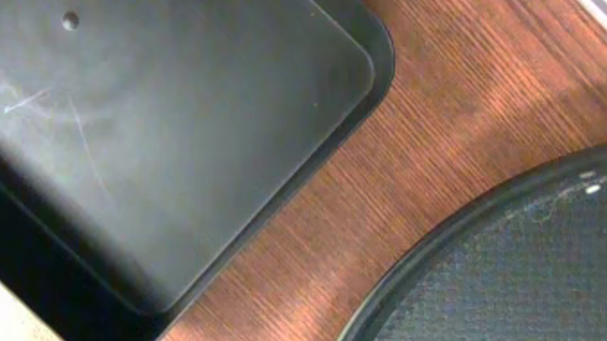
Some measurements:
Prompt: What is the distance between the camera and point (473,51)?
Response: about 260 millimeters

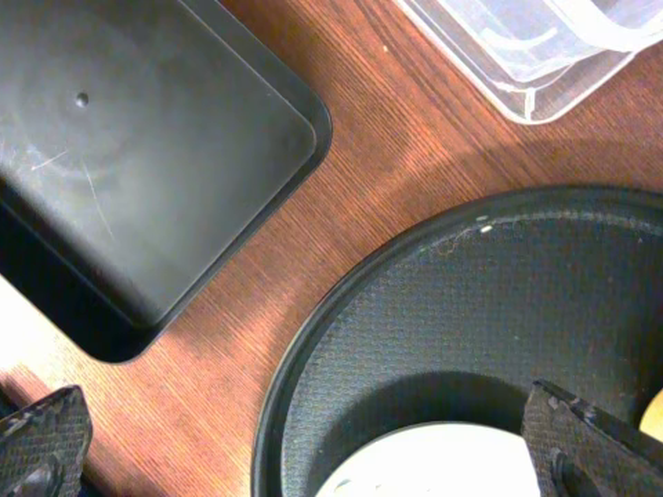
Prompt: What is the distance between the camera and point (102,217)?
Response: about 271 millimeters

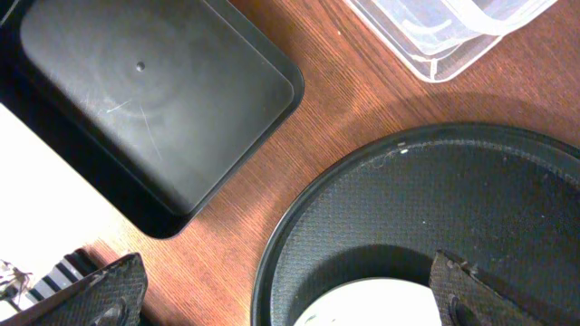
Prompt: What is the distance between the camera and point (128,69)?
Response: about 271 millimeters

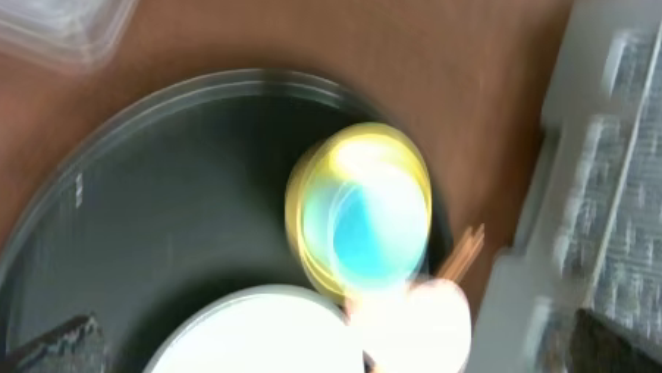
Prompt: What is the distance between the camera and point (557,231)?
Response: about 472 millimeters

